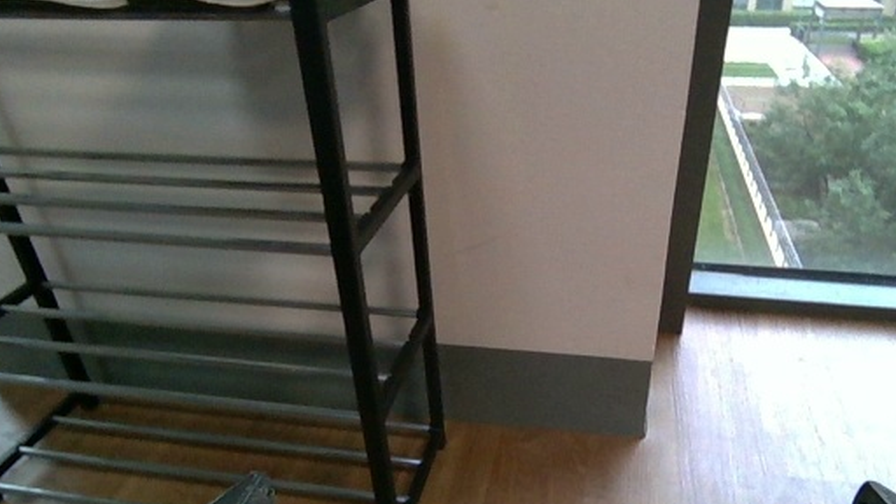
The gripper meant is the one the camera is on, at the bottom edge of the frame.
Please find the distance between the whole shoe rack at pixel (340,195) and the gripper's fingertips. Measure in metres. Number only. 0.446
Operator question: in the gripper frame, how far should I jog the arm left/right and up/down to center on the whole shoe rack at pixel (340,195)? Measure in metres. 0.130 to the left, then 0.091 down
